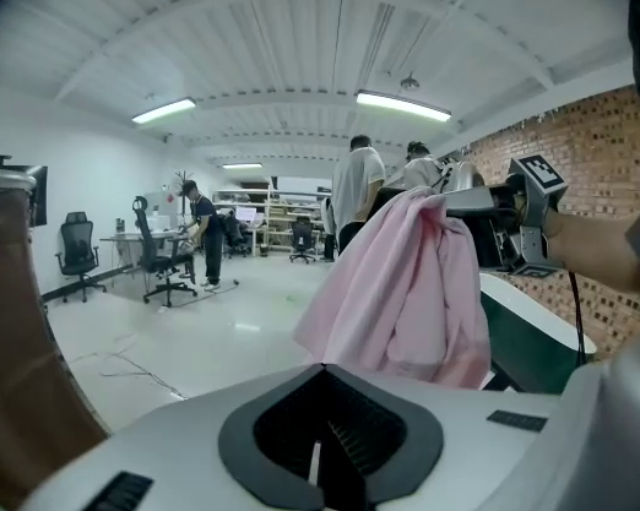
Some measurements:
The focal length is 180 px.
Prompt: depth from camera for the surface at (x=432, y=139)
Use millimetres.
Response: approximately 3129 mm

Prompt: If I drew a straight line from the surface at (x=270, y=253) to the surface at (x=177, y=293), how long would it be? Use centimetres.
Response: approximately 311.5 cm

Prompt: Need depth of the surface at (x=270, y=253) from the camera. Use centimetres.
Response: approximately 514.0 cm

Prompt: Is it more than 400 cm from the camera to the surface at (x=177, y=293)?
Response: no

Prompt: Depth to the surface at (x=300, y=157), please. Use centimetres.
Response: approximately 470.1 cm

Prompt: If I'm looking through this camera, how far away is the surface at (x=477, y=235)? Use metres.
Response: approximately 0.197 m

